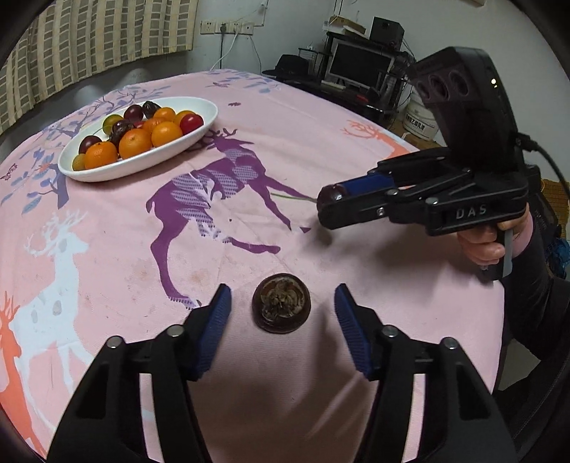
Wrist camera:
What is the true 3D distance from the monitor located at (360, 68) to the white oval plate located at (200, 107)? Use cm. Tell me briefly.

roughly 134.9 centimetres

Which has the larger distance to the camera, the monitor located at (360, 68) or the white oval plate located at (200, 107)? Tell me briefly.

The monitor.

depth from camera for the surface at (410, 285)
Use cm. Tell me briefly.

16.3 centimetres.

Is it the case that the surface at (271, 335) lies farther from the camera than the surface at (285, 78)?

Nope

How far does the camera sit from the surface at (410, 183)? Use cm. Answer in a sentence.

The depth is 15.9 centimetres.

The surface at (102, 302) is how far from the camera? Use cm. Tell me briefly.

About 11.6 centimetres.

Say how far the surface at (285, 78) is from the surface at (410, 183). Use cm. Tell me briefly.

Looks like 123.5 centimetres.

